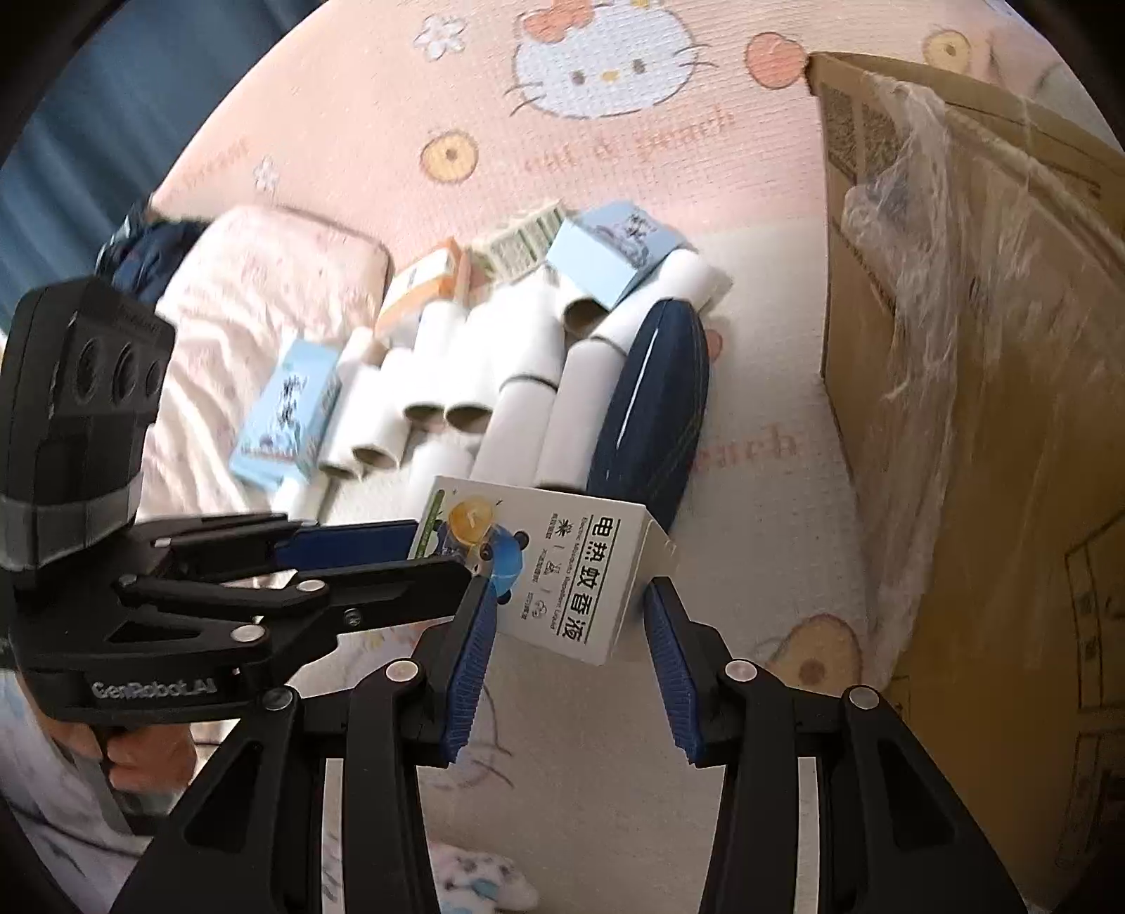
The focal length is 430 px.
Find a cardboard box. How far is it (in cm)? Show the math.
Location: (576, 563)
Edge pixels: (514, 636), (565, 493)
Apparent span = sqrt((565 - 514)^2 + (636 - 493)^2) = 152 px
True span: about 4.5 cm
Depth = focal length * true span / apparent span = 430 * 4.5 / 152 = 12.7 cm
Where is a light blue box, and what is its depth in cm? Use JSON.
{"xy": [607, 249], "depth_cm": 24.6}
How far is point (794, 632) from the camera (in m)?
0.18
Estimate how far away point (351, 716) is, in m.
0.06
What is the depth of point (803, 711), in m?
0.07
